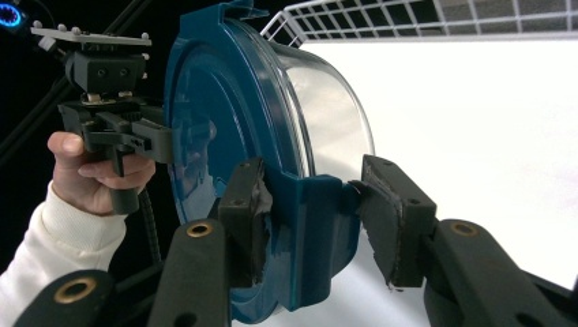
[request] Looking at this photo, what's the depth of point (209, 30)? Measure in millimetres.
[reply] I'd estimate 147 mm.
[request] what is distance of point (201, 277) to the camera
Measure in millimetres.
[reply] The camera is 55 mm from point (201, 277).
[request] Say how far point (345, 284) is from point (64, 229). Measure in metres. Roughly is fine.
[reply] The distance is about 0.33 m.
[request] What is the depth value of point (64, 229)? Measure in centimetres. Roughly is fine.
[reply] Depth: 31 cm.
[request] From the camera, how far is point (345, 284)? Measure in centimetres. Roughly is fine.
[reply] It's 39 cm away.
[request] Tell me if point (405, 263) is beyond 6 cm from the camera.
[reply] Yes.
